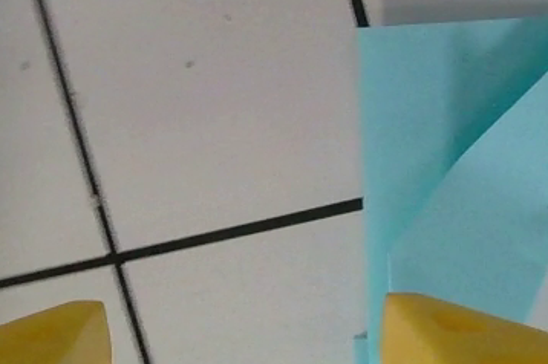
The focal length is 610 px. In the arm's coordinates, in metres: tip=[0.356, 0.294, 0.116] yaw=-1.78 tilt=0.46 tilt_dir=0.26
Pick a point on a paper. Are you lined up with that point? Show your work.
Paper: pixel (490, 117)
Going straight down, the gripper lands at: (309, 199)
Gap right in the picture ~ 0.054 m
Gap up in the picture ~ 0.026 m
Picture right, in the arm's axes = (cos(yaw), sin(yaw)) = (cos(-1.78), sin(-1.78)) = (-0.208, -0.978)
Picture up, in the arm's axes = (-sin(yaw), cos(yaw)) = (0.978, -0.208)
Move = gap right * picture right + gap up * picture up = 0.054 * (-0.208, -0.978) + 0.026 * (0.978, -0.208) = (0.014, -0.058) m
Target = tip + move = (0.356, 0.294) + (0.014, -0.058) = (0.370, 0.236) m
Length of the move = sqrt(0.014**2 + (-0.058)**2) = 0.060 m
Lined up (within 0.02 m)? 0.060 >= 0.02, so no
